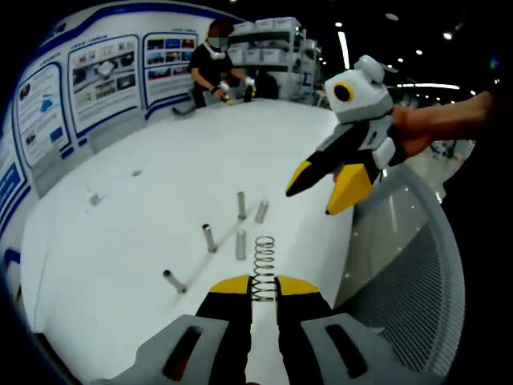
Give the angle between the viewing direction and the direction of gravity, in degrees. 51
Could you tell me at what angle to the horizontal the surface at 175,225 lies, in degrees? 0
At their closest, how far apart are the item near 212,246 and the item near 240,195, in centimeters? 7.1
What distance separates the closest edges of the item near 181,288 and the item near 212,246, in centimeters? 7.0
